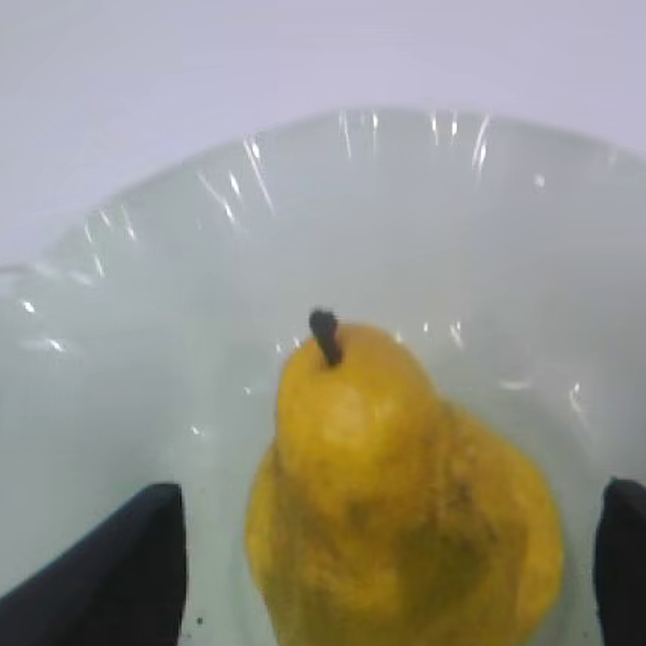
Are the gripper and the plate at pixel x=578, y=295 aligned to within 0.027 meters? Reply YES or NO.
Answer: NO
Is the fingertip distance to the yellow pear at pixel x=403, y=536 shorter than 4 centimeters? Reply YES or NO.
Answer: YES
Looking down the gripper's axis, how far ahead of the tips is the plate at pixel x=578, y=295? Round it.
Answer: 10 centimeters
